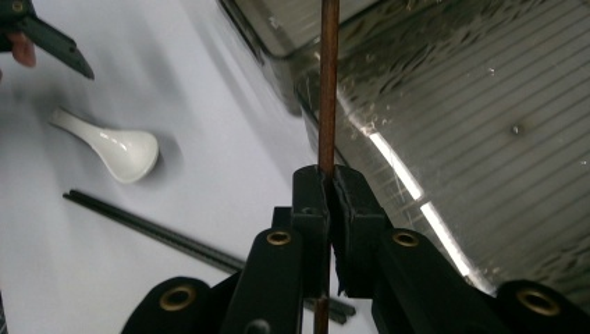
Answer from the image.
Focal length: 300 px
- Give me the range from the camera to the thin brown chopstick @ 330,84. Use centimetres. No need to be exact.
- 9 centimetres
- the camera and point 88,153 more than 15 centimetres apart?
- yep
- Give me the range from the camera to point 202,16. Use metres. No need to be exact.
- 0.29 metres
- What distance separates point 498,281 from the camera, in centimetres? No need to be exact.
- 18 centimetres
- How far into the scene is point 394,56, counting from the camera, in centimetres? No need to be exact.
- 21 centimetres
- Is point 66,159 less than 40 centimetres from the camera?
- yep
